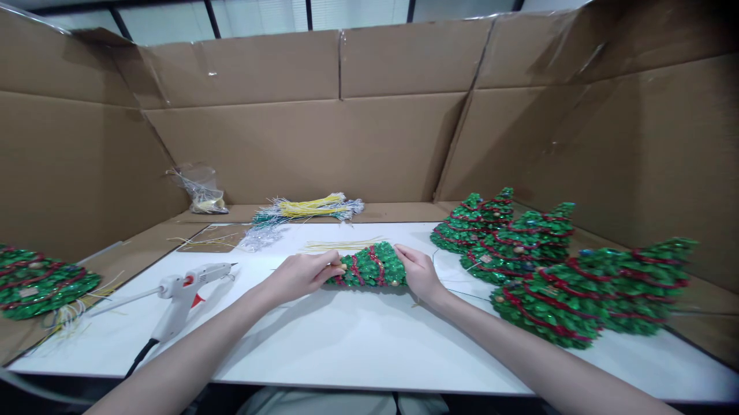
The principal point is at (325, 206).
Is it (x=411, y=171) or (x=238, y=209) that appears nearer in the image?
(x=411, y=171)

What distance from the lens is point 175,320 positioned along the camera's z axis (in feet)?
0.83

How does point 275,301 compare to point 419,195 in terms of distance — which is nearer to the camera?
point 275,301

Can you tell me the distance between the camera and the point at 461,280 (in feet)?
1.08

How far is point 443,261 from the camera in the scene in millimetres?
379

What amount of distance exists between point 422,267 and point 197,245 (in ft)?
1.68

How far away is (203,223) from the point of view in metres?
0.58

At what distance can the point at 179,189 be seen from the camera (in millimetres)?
665

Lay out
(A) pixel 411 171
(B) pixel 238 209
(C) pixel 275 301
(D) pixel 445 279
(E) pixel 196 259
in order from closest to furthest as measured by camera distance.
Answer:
1. (C) pixel 275 301
2. (D) pixel 445 279
3. (E) pixel 196 259
4. (A) pixel 411 171
5. (B) pixel 238 209

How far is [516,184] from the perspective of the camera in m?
0.61

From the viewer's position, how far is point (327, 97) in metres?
0.51

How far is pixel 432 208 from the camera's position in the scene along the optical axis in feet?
2.08

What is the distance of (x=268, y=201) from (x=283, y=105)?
0.44 m

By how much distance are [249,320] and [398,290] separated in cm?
23.7

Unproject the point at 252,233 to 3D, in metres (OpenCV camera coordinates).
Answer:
(-0.208, 0.103, 0.512)

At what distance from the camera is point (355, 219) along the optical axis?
57.0cm

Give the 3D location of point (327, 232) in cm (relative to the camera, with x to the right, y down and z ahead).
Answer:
(0.5, 9.9, 51.1)

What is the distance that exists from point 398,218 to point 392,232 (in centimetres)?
9.2

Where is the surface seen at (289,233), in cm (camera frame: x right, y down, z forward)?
(-10.1, 10.4, 50.7)

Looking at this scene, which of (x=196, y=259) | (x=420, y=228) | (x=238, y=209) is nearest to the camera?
(x=196, y=259)

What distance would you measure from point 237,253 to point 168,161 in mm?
529

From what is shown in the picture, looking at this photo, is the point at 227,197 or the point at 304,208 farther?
the point at 227,197

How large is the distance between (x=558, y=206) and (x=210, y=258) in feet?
2.28
